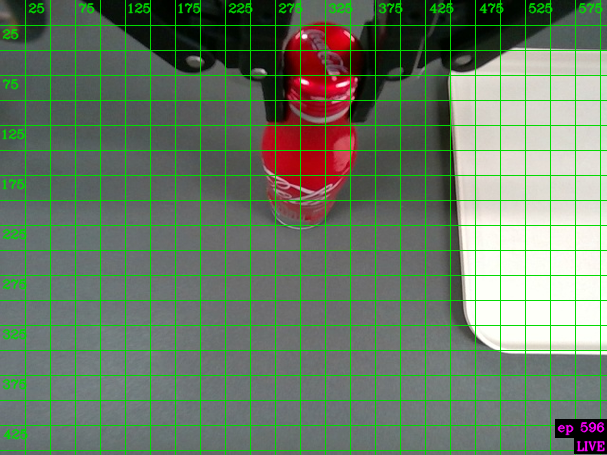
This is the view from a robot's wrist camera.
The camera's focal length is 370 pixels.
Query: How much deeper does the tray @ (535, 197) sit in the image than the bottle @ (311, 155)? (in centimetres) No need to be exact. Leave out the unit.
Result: 14
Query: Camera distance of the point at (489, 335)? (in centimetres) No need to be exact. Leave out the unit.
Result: 30
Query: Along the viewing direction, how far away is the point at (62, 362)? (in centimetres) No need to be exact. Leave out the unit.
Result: 29
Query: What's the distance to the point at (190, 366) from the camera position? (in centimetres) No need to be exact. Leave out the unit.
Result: 29
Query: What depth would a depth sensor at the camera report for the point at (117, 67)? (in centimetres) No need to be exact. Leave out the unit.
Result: 33
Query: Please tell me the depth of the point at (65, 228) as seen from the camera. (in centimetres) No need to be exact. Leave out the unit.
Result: 31
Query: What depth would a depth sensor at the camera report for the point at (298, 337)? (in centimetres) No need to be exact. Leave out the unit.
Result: 30
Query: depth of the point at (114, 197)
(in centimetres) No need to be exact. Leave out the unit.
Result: 31
